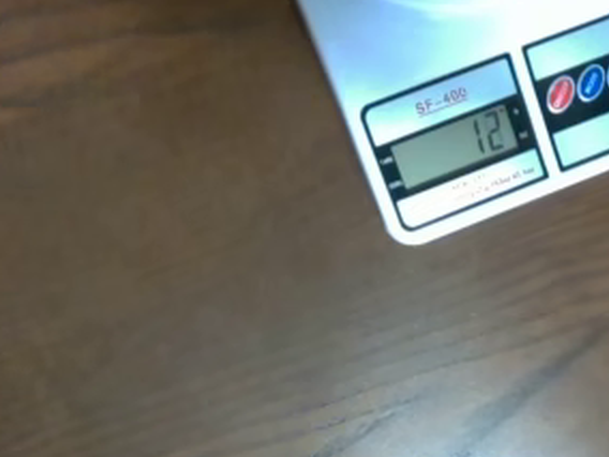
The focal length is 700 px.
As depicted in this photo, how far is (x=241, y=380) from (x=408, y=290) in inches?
3.30

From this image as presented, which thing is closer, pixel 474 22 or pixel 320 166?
pixel 474 22

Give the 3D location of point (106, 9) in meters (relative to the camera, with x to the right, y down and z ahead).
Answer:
(-0.080, -0.090, 0.315)

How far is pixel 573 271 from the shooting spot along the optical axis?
0.997 ft

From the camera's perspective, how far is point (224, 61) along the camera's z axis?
0.312 metres

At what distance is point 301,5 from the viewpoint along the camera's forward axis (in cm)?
29.0

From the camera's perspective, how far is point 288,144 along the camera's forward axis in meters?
0.311

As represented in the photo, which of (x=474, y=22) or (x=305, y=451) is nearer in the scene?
(x=474, y=22)

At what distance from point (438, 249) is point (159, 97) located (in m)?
0.135

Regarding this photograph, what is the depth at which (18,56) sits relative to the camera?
31.7 cm

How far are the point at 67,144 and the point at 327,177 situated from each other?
0.357 feet

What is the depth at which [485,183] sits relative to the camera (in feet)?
0.953

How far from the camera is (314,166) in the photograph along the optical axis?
31.0 cm

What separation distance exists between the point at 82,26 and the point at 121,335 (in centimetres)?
13.0

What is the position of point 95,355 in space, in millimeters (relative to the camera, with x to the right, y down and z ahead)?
(-88, 55, 315)

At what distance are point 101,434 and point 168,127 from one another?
0.136 metres

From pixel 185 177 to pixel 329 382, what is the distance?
0.357 feet

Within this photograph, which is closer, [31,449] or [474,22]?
[474,22]

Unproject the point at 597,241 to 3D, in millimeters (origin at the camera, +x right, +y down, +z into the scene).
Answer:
(134, 5, 303)

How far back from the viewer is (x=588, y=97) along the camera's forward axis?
287 mm

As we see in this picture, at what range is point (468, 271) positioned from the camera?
1.005 feet
